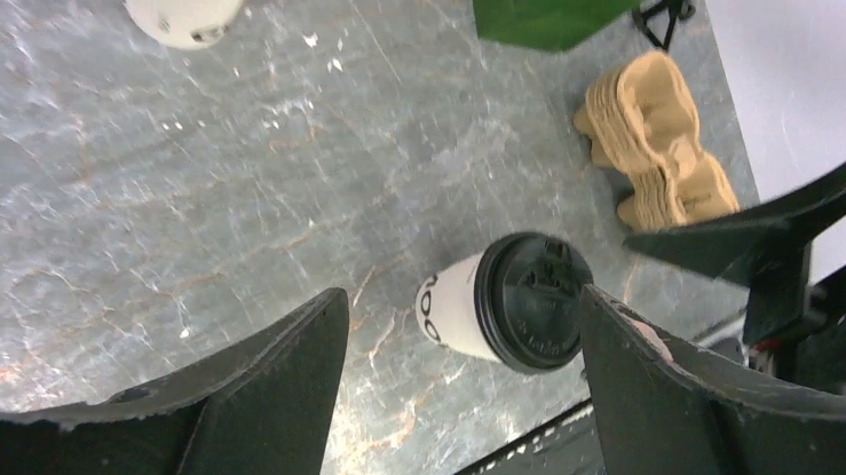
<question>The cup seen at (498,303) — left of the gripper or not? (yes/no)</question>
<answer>no</answer>
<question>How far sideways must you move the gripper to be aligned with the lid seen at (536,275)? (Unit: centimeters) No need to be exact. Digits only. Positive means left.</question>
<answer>-4</answer>
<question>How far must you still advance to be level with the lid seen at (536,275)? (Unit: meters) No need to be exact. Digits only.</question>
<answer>0.09</answer>
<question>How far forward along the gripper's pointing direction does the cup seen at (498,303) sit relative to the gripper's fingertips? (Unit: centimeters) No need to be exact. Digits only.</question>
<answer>7</answer>
